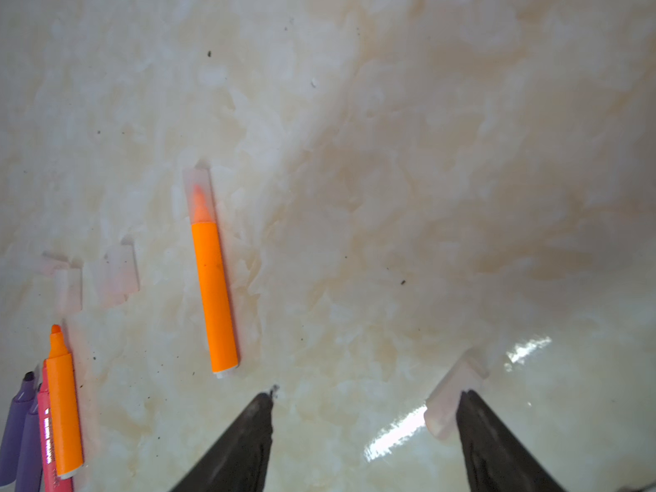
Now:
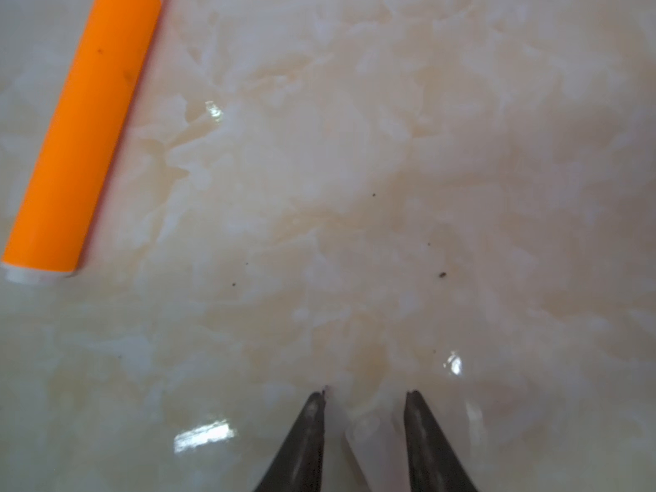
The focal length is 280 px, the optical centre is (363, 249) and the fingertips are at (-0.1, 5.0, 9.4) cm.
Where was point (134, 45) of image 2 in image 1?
[214, 252]
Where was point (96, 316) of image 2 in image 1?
[254, 380]
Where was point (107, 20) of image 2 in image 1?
[201, 249]
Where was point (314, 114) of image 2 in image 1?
[299, 231]
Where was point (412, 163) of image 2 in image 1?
[358, 227]
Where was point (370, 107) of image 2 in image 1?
[322, 209]
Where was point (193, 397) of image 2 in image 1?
[309, 404]
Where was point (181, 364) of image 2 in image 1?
[297, 389]
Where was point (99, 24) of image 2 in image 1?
[200, 254]
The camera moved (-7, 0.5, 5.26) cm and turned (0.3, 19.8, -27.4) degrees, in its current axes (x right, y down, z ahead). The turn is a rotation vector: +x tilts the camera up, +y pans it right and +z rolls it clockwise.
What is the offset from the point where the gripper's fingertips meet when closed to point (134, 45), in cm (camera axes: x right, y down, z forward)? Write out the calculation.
Same point in image 1: (214, 252)
Lens distortion: small, but non-square pixels can throw off triangulation
Depth by eye ≈ 9.3 cm
Right of the camera ≈ -7.7 cm
Down from the camera ≈ -6.3 cm
From the fingertips = (right, down, depth) − fingertips = (-7.7, -6.3, 9.3) − (-0.1, 5.0, 9.4) = (-7.6, -11.3, -0.1) cm
If I closed now, would that point be between the fingertips? no
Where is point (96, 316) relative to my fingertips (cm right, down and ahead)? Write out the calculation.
Same point in image 1: (254, 380)
Lens distortion: small, but non-square pixels can throw off triangulation
Depth by eye ≈ 9.7 cm
Right of the camera = (x − centre x) × depth / focal length = (96 − 363) × 9.7 / 280 = -9.2 cm
Down from the camera = (y − centre y) × depth / focal length = (316 − 249) × 9.7 / 280 = 2.3 cm
From the fingertips = (right, down, depth) − fingertips = (-9.2, 2.3, 9.7) − (-0.1, 5.0, 9.4) = (-9.1, -2.7, 0.3) cm
If I closed now, would that point be between the fingertips? no
